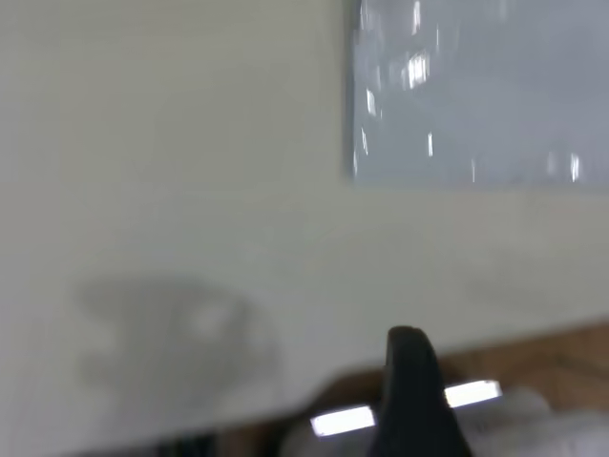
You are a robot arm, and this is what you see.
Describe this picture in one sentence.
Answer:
A blurry view of a pale surface with a shiny, flat grey item at the top right, a faint shadow at the lower left, and a dark finger-like part in front of two bright white strips at the bottom.
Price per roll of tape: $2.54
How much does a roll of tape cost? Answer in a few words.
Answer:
$2.54 per roll
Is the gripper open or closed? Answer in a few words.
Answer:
Can't tell from this view
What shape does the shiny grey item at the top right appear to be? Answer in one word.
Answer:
Rectangular
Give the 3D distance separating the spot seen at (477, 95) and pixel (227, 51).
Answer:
approx 252 mm
